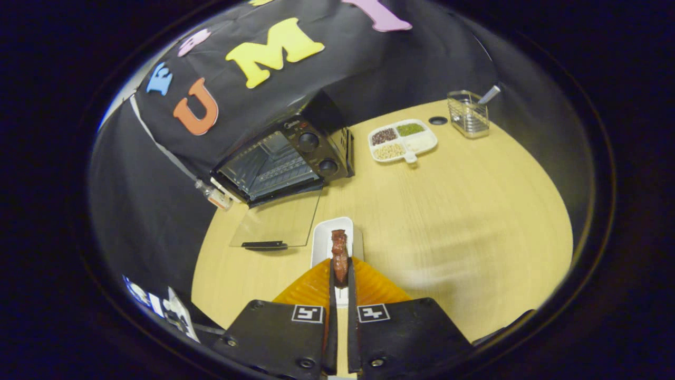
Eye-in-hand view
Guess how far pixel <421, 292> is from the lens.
about 171 mm
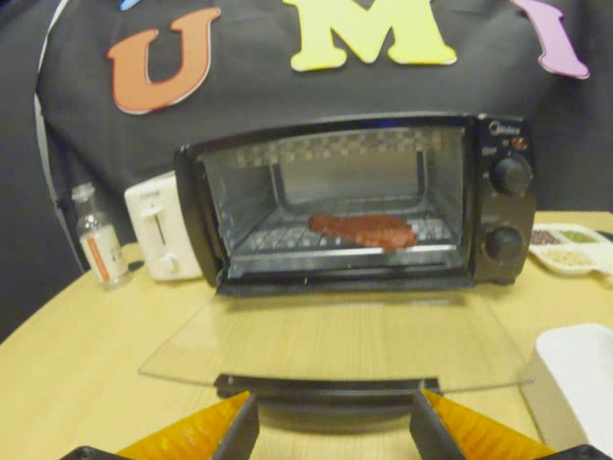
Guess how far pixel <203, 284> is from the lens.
about 420 mm
